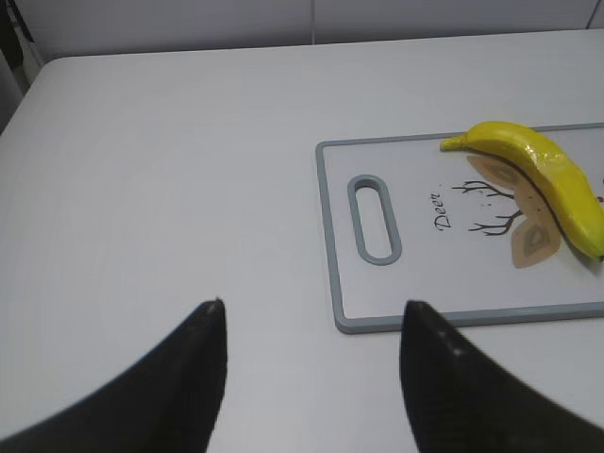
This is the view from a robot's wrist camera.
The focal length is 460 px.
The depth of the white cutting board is 41.1 centimeters.
